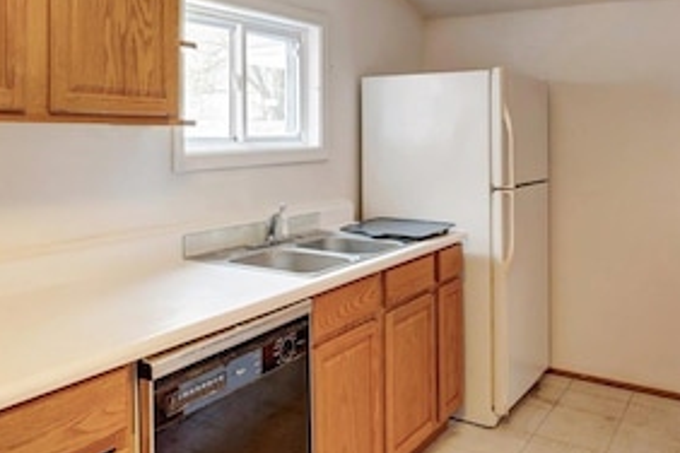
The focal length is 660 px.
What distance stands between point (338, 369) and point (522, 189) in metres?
1.44

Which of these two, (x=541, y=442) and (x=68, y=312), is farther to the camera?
(x=541, y=442)

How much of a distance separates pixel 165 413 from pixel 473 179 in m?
1.88

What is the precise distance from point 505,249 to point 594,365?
43.9 inches

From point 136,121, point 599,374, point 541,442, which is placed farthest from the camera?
point 599,374

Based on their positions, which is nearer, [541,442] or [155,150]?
[155,150]

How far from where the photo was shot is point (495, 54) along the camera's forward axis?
3.71 meters

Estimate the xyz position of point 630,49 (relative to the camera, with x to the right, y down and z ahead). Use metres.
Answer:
(1.53, -0.94, 3.35)

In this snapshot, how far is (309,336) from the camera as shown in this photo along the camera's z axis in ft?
6.69

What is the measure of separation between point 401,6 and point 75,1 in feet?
7.81

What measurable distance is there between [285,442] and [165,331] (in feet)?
2.07

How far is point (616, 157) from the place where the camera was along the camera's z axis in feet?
11.4

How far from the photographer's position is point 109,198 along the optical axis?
2124 millimetres

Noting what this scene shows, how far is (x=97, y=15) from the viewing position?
5.44ft

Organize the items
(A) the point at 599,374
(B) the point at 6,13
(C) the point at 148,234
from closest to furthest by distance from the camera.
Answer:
1. (B) the point at 6,13
2. (C) the point at 148,234
3. (A) the point at 599,374

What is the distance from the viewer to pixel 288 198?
9.52 feet

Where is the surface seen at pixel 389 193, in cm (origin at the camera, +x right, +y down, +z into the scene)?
(25, -18, 328)

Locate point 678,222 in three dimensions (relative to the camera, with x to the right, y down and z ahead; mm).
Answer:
(1720, -37, 3361)

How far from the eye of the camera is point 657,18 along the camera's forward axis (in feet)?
10.7

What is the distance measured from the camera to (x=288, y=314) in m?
1.93

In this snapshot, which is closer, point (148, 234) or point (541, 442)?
point (148, 234)

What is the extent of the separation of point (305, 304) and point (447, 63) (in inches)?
92.4

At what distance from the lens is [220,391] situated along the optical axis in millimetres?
1698
